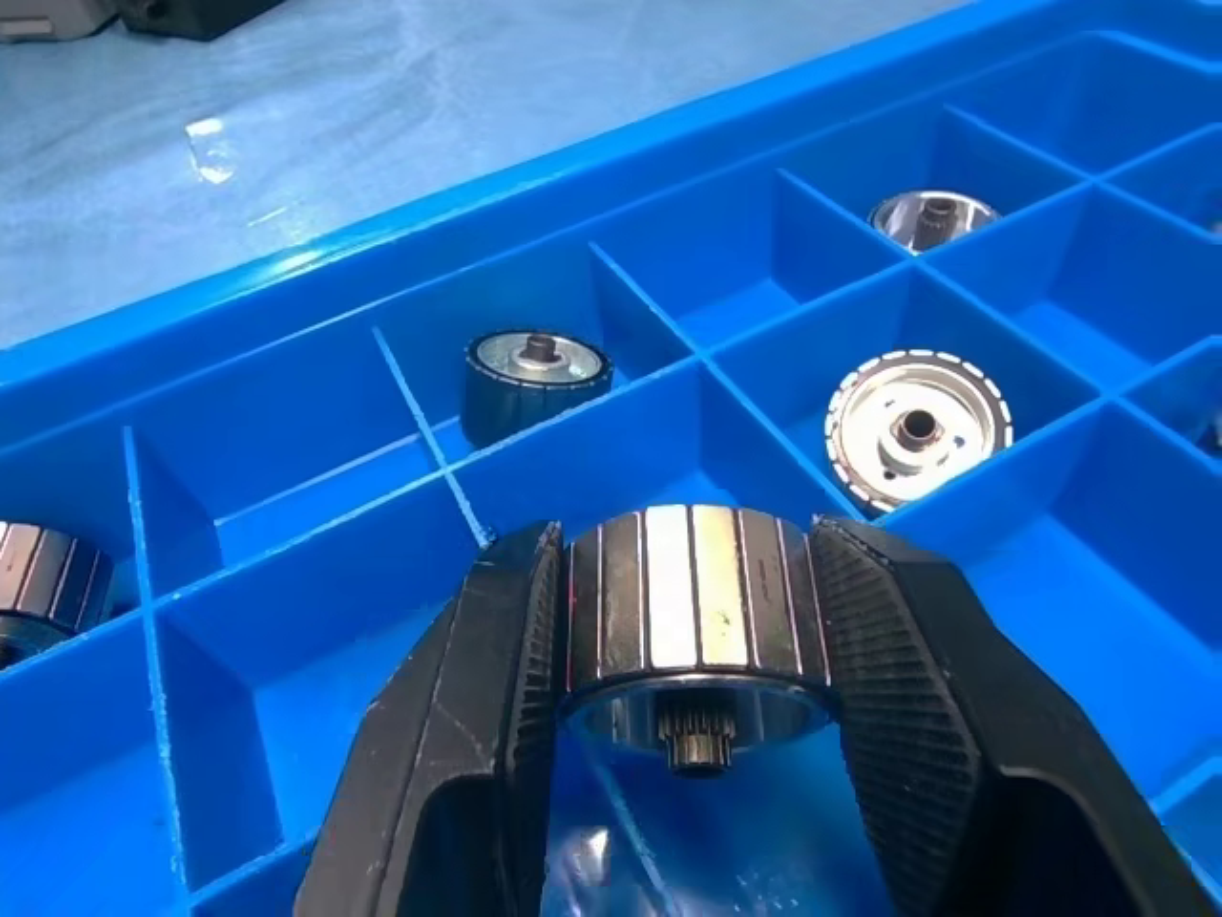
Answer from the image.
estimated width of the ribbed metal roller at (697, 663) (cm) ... 3
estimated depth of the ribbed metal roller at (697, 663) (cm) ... 8
